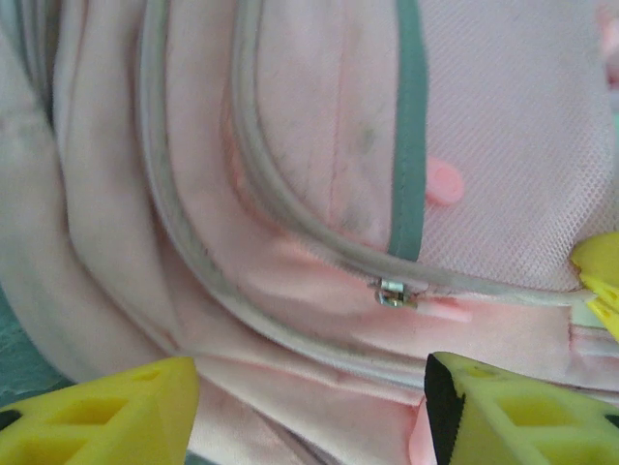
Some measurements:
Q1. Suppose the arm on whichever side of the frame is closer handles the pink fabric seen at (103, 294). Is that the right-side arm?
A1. no

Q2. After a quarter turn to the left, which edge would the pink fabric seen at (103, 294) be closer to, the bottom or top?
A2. bottom

